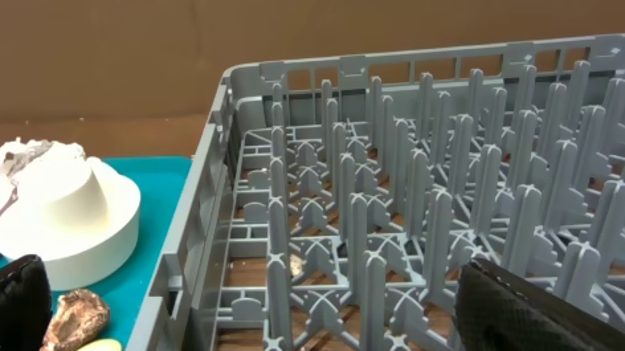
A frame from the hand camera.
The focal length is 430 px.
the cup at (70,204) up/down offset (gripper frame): Down: 0.12 meters.
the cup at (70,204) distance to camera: 0.33 meters.
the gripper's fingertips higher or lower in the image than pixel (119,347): Higher.
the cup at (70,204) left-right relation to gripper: Left.
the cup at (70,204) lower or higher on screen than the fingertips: Higher.
